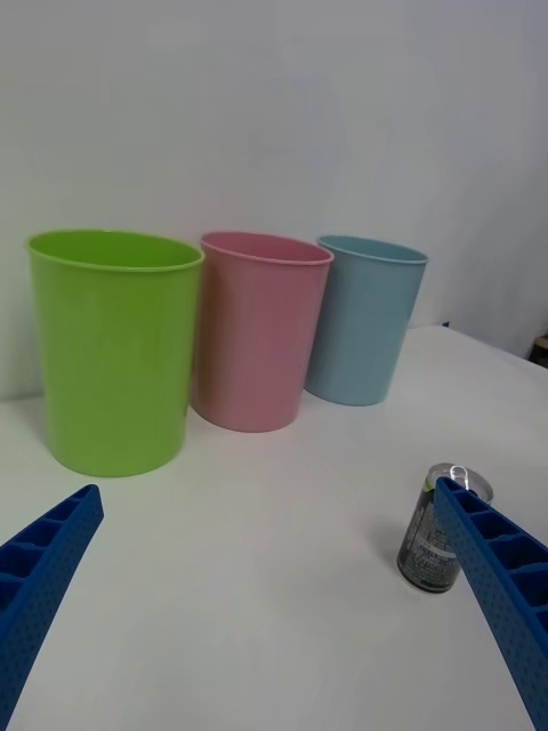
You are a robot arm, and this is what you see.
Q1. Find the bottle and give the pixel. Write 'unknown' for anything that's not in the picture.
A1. unknown

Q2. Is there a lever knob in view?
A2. no

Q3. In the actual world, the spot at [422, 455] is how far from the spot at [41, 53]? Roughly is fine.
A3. 58 cm

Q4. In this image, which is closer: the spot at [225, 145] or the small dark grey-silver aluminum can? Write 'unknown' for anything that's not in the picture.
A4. the small dark grey-silver aluminum can

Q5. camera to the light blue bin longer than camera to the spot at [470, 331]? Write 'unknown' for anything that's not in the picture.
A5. no

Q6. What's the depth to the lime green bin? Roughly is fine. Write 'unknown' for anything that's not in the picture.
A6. 39 cm

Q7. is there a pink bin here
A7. yes

